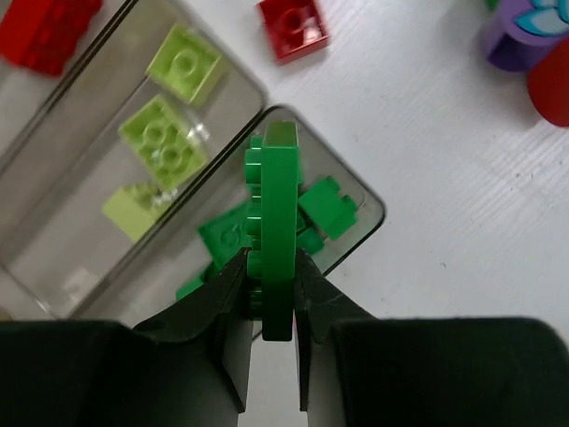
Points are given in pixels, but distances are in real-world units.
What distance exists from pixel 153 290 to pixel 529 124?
265mm

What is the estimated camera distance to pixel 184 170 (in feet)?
0.709

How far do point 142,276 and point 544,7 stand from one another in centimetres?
27.8

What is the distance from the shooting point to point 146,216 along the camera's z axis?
0.698 ft

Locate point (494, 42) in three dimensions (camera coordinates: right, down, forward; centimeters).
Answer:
(11.2, -9.1, 19.3)

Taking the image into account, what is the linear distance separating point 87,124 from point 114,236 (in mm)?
77

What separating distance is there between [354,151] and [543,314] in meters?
0.164

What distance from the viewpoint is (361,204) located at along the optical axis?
23.3 cm

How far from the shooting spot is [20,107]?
0.243m

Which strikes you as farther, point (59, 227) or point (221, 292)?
point (59, 227)

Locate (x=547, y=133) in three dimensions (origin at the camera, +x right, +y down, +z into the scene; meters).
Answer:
(0.158, -0.048, 0.216)

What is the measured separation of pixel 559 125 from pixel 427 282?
0.118m

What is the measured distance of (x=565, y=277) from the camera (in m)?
0.231

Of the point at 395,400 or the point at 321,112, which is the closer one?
the point at 395,400

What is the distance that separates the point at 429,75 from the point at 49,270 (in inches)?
11.32

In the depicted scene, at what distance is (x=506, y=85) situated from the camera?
0.701 feet

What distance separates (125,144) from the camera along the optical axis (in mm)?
240

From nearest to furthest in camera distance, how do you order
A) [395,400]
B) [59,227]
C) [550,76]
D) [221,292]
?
[395,400], [221,292], [550,76], [59,227]

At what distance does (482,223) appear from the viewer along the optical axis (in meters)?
0.229

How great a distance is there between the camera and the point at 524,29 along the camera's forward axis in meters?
0.175

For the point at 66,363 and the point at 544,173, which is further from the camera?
the point at 544,173

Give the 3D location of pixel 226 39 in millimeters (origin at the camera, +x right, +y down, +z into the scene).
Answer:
(-36, -106, 223)

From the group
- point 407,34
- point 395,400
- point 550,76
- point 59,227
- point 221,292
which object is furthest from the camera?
point 59,227
